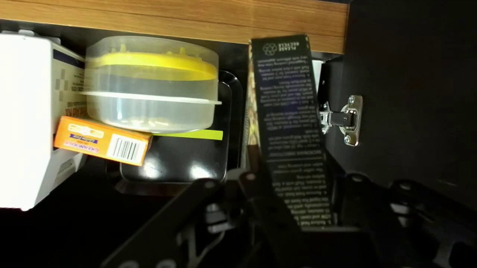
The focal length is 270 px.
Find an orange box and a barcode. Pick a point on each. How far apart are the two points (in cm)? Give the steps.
Orange box: pixel (103, 140), depth: about 33.9 cm
Barcode: pixel (128, 149), depth: about 34.8 cm
Offset in the image plane: about 3.0 cm
Depth offset = 34.8 - 33.9 = 0.9 cm
Total distance = sqrt(offset in the image plane^2 + depth offset^2) = sqrt(3.0^2 + 0.9^2) = 3.1 cm
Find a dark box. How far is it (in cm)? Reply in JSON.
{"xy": [292, 123], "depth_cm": 14.1}
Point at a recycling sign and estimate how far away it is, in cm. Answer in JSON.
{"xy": [269, 48], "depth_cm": 15.2}
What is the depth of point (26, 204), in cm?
31.9
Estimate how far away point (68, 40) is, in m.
0.343
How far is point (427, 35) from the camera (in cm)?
20.6
